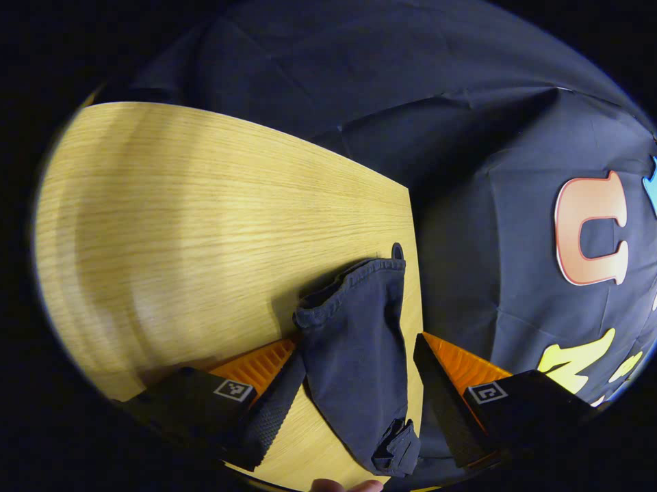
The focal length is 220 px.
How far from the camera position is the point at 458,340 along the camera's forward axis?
1.249 feet

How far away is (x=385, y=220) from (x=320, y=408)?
263 mm

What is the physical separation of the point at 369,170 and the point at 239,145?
193 mm

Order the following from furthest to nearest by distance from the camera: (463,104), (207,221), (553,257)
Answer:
(463,104), (553,257), (207,221)

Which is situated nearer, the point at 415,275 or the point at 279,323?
the point at 279,323

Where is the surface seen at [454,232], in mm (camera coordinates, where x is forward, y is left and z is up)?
(378, -246, 32)

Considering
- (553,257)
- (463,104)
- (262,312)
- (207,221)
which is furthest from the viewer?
(463,104)

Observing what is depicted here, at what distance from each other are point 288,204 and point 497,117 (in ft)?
1.596

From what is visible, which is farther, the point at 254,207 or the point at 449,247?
the point at 449,247

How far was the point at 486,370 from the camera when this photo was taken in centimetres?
6.7

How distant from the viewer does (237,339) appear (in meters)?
0.102

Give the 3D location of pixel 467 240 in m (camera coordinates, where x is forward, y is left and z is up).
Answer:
(0.362, -0.268, 0.014)

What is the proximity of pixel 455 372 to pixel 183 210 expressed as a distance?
0.505 feet

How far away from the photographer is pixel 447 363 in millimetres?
82

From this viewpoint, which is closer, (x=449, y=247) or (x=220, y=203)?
(x=220, y=203)

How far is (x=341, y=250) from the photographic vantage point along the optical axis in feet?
0.640

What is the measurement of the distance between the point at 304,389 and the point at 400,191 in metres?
0.367

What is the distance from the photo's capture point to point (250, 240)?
0.119 m

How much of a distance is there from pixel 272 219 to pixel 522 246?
0.437 meters

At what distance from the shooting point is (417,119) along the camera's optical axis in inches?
14.99

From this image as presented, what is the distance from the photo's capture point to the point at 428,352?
0.105 metres

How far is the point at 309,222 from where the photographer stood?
0.163 m

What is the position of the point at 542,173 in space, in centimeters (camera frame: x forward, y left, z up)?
(25.5, -41.4, 17.5)
